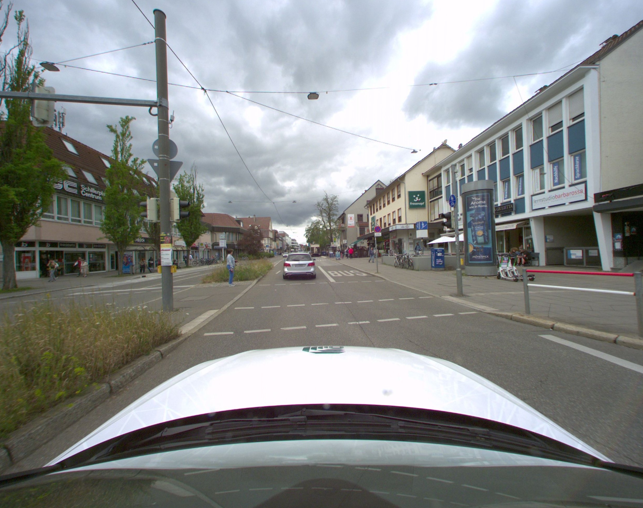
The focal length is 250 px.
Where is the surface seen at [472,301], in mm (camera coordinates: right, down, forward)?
(4341, 1331, 7323)

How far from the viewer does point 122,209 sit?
21375 mm

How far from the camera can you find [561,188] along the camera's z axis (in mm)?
14259

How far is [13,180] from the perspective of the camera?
13.9m

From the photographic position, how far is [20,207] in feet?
46.5

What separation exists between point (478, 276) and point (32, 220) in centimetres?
2497

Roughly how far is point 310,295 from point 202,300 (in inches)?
133

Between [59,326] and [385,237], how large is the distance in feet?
122

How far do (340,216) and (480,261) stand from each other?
182 feet

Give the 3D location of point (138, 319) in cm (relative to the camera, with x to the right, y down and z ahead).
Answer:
(-249, 88, 345)

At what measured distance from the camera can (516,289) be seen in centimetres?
896

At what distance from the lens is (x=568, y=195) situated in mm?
13814

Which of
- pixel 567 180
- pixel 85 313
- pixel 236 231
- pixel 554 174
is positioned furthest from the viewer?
pixel 236 231

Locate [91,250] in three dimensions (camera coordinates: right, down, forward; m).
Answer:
(-23.60, -0.40, 25.85)

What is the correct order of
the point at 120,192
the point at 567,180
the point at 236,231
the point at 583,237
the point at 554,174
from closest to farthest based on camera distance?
the point at 567,180, the point at 554,174, the point at 583,237, the point at 120,192, the point at 236,231

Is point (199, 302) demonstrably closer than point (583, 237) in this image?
Yes

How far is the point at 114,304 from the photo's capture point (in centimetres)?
314

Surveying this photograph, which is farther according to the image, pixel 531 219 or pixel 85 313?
pixel 531 219

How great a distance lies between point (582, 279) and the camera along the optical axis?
34.7 feet

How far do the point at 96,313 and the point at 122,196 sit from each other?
75.4 ft

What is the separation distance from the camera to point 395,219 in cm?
3372

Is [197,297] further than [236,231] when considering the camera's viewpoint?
No

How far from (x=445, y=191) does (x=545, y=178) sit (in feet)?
36.7
